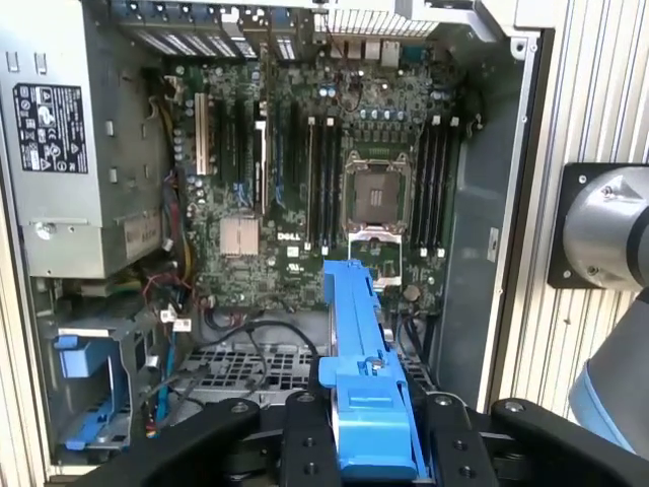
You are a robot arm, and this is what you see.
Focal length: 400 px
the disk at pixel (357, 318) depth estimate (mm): 165
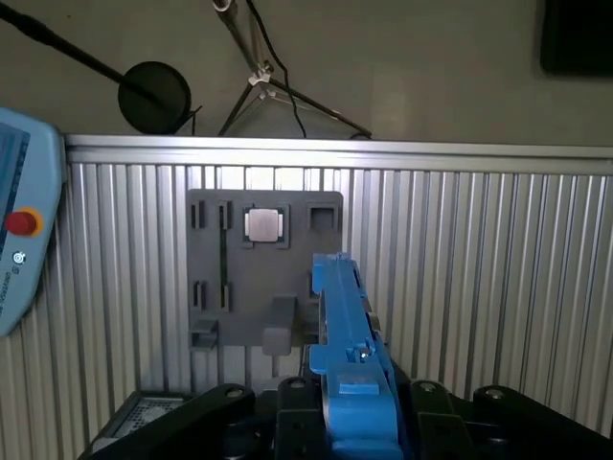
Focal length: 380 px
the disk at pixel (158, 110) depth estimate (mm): 1127
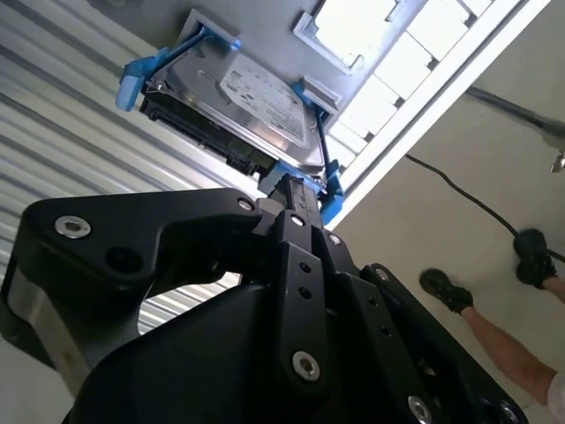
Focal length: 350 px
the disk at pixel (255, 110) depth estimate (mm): 192
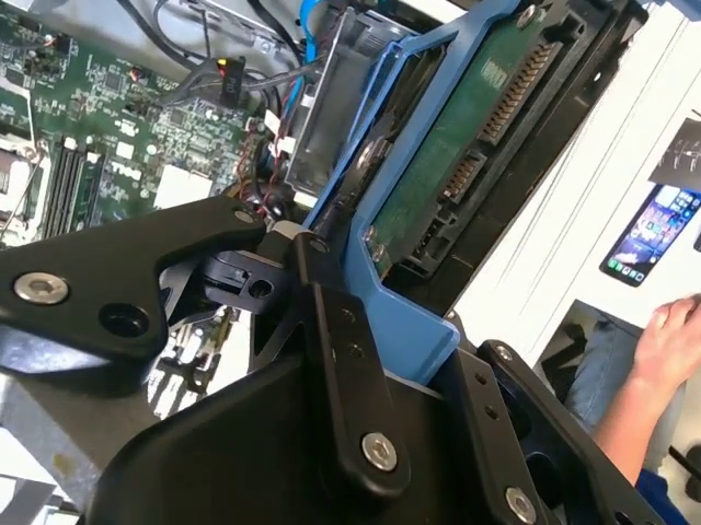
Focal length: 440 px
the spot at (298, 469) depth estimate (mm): 65
